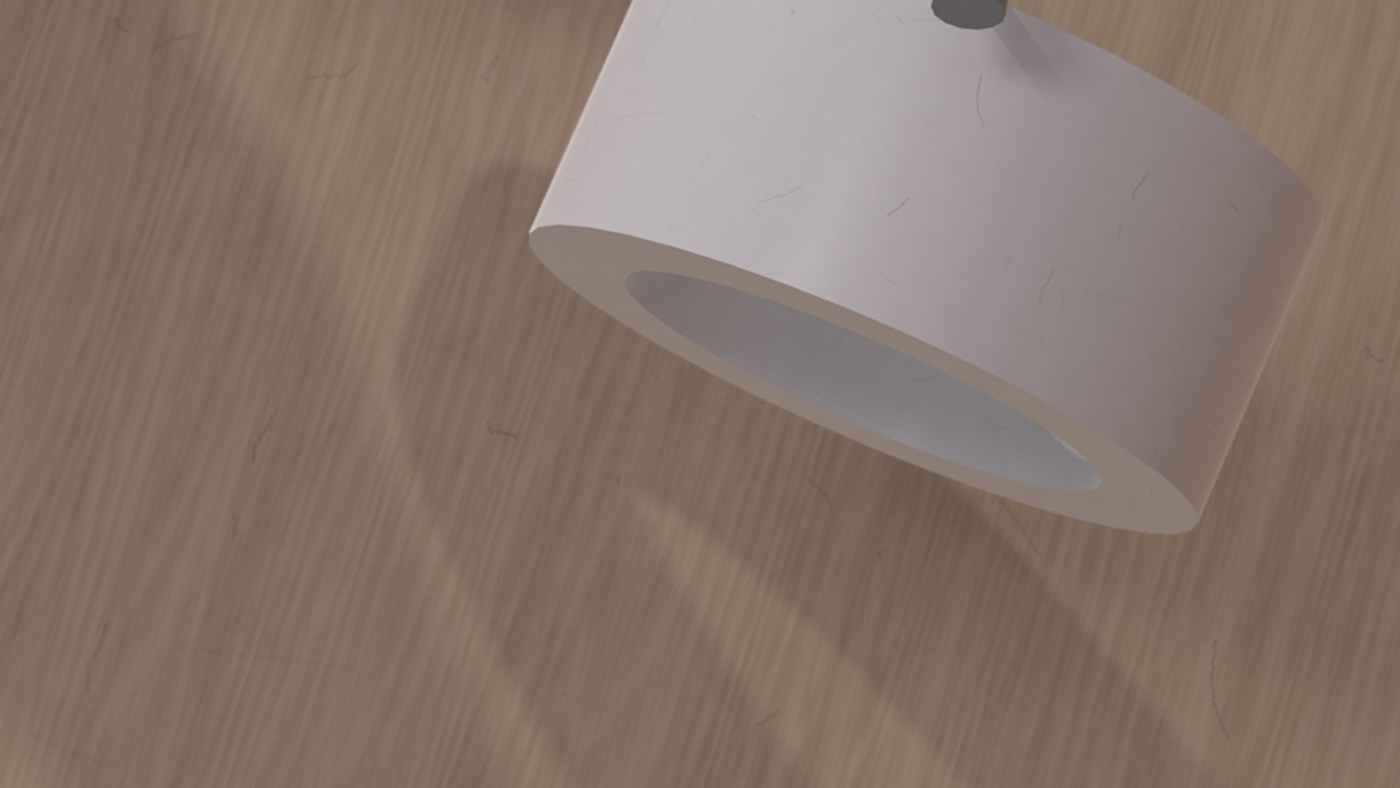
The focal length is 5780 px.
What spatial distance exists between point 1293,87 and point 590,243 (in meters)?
0.195

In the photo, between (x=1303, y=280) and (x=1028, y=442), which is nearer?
(x=1028, y=442)

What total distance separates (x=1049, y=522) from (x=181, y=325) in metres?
0.154

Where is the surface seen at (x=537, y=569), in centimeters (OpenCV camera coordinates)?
(-2.8, 3.0, 98.1)

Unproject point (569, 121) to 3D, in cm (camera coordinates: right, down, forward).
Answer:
(-2.3, -4.7, 99.7)

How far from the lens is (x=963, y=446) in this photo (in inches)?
34.61

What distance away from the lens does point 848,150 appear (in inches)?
31.46

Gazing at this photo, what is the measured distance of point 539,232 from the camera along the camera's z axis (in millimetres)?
839

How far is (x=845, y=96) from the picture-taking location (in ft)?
2.629

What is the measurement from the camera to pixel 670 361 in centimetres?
98.6

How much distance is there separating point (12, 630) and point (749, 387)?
164 millimetres

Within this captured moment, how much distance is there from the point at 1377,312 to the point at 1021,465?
0.123 meters

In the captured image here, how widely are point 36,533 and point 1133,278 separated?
0.851 ft

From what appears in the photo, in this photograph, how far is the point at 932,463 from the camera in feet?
2.916

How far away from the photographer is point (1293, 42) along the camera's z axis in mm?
985

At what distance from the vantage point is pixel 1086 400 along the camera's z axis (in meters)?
0.802

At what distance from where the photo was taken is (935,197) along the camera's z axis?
797 millimetres

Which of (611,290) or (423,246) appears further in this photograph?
(423,246)

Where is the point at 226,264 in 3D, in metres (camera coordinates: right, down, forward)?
(-0.082, -0.022, 0.999)

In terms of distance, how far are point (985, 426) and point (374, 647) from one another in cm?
14.7
